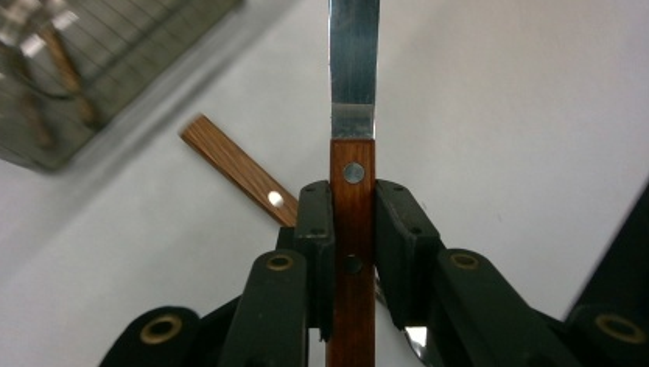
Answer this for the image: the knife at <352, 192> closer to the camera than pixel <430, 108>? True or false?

True

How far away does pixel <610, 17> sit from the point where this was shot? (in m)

0.213 meters

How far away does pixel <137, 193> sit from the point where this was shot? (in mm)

168 millimeters

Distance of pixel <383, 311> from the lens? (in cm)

15.6 centimeters

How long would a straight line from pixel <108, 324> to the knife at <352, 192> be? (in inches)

5.4 inches

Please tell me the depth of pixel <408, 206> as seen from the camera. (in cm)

8.3 centimeters

